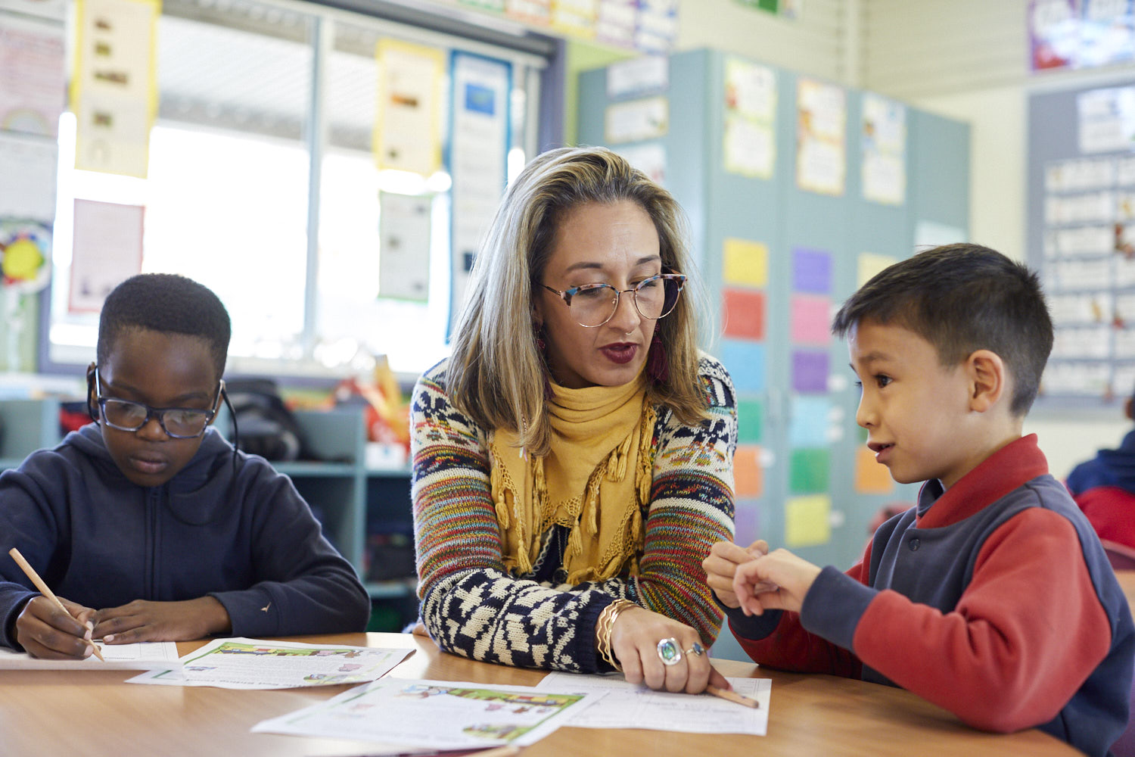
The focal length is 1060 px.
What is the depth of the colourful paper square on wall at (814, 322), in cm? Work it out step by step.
Edges: (811, 294), (811, 345)
Actual span ≈ 22.6 cm
Span in the image = 345 - 294 = 51 px
Distance = focal length · actual span / span in the image = 1060 · 22.6 / 51 = 469.7 cm
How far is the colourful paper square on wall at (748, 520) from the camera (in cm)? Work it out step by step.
Edges: (747, 500), (746, 546)
Actual span ≈ 19.4 cm
Span in the image = √((747 - 746)² + (546 - 500)²) = 46 px
Distance = focal length · actual span / span in the image = 1060 · 19.4 / 46 = 447.0 cm
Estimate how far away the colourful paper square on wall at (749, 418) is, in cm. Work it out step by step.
Edges: (750, 398), (750, 443)
Actual span ≈ 19.2 cm
Span in the image = 443 - 398 = 45 px
Distance = focal length · actual span / span in the image = 1060 · 19.2 / 45 = 452.3 cm
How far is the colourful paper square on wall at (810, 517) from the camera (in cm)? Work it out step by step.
Edges: (808, 494), (808, 546)
Actual span ≈ 22.7 cm
Span in the image = 546 - 494 = 52 px
Distance = focal length · actual span / span in the image = 1060 · 22.7 / 52 = 462.7 cm
